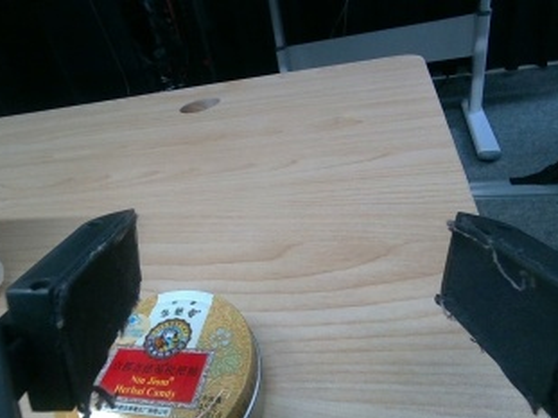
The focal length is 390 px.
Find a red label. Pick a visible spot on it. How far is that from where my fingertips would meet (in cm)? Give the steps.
Where the fingertips would meet: at (283, 237), depth ≈ 11.2 cm
Red label: at (146, 379), depth ≈ 13.1 cm
Ahead = object depth - fingertip depth = 13.1 - 11.2 = 1.9 cm
Right of the fingertips ≈ -4.5 cm
Down from the fingertips ≈ 4.9 cm
Total distance = √(ahead² + right² + down²) = √(1.9² + (-4.5)² + 4.9²) = 6.9 cm
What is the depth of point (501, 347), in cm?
7.6
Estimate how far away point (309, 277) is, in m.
0.190
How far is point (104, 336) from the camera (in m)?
0.078
